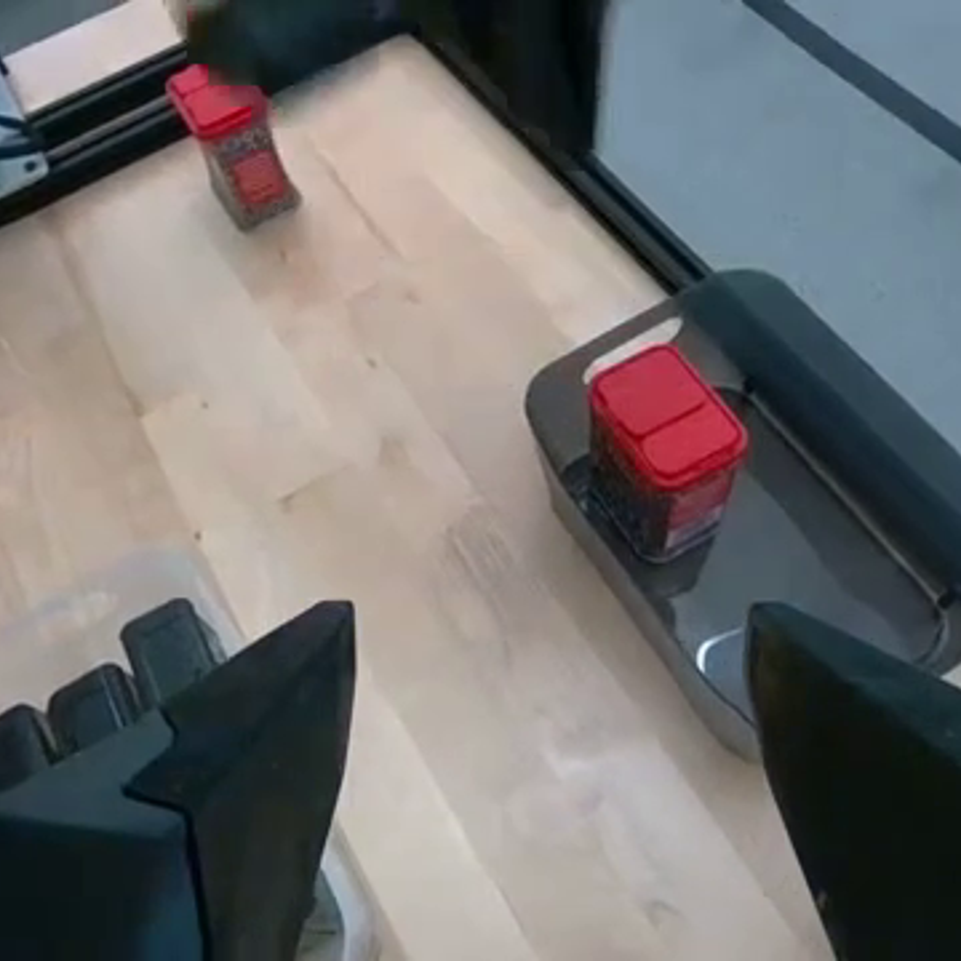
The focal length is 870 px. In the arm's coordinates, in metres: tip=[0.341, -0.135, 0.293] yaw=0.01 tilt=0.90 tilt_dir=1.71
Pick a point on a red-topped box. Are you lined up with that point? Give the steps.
Red-topped box: pixel (668, 439)
Where the gripper would land if lowered vertically: (609, 880)
Gap right in the image ≈ 0.039 m
Gap up in the image ≈ 0.161 m
Image right, in the arm's axes = (cos(yaw), sin(yaw)) = (cos(0.01), sin(0.01)) = (1.000, 0.010)
Image up, in the arm's axes = (-sin(yaw), cos(yaw)) = (-0.010, 1.000)
Move = gap right × image right + gap up × image up = 0.039 × (1.000, 0.010) + 0.161 × (-0.010, 1.000) = (0.037, 0.161) m
Target = tip + move = (0.341, -0.135) + (0.037, 0.161) = (0.378, 0.026) m
Length of the move = √(0.037² + 0.161²) = 0.165 m
Lined up (within 0.02 m)? 0.165 ≥ 0.02, so no
